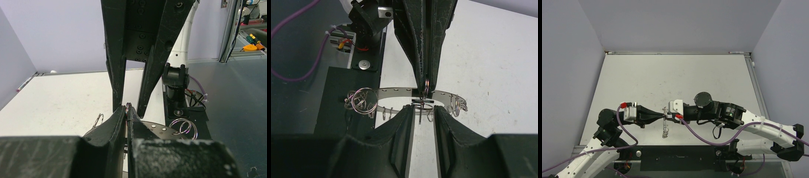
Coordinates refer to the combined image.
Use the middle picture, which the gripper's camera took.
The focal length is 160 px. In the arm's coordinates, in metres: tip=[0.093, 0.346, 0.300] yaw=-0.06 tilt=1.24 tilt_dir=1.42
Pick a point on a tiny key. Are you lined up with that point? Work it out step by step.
Tiny key: pixel (422, 101)
Where the gripper would land, going straight down: (423, 108)
Gap right in the picture ≈ -0.004 m
Gap up in the picture ≈ 0.003 m
Picture right, in the arm's axes = (cos(yaw), sin(yaw)) = (cos(-0.06), sin(-0.06)) = (0.998, -0.060)
Picture up, in the arm's axes = (-sin(yaw), cos(yaw)) = (0.060, 0.998)
Move = gap right × picture right + gap up × picture up = -0.004 × (0.998, -0.060) + 0.003 × (0.060, 0.998) = (-0.004, 0.003) m
Goal = tip + move = (0.093, 0.346) + (-0.004, 0.003) = (0.089, 0.349) m
Distance to move = √((-0.004)² + 0.003²) = 0.005 m
Lined up (within 0.02 m)? 0.005 < 0.02, so yes
